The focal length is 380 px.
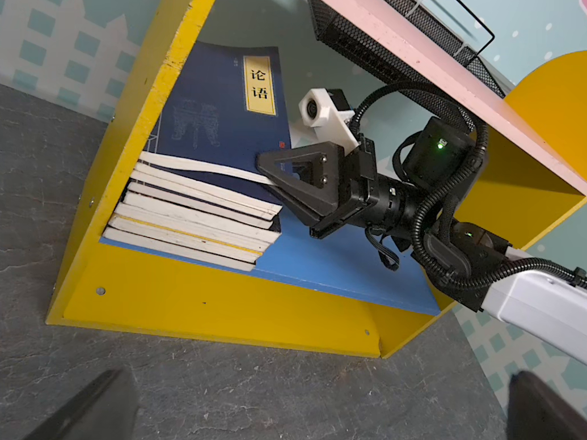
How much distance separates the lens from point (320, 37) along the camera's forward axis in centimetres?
47.3

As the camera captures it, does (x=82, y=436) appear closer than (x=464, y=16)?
Yes

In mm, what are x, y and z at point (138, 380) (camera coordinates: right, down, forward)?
(-163, 156, 435)

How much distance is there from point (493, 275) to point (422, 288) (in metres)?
0.27

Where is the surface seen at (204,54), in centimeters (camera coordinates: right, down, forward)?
(-9.5, -16.8, 39.9)

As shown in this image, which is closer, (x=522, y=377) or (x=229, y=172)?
(x=522, y=377)

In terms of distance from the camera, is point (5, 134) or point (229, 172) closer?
point (229, 172)

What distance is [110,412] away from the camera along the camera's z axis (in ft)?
0.31

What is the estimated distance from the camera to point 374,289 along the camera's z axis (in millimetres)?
530

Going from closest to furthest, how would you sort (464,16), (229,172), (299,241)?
(229,172) < (299,241) < (464,16)

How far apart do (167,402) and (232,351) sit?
101 millimetres

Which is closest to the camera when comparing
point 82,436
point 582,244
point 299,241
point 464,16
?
point 82,436

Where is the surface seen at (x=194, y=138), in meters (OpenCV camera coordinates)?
(-0.084, -0.067, 0.326)

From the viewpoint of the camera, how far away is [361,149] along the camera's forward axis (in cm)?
34.9

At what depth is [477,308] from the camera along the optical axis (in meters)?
0.36

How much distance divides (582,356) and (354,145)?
10.41 inches

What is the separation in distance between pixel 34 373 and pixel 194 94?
0.941ft

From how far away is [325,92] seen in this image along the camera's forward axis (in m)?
0.40

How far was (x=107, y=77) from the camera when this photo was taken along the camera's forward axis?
627mm

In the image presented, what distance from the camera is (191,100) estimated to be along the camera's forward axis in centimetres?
35.2

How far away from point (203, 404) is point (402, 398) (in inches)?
13.55

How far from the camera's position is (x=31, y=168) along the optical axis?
51.1cm

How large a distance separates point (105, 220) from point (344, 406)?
1.348ft
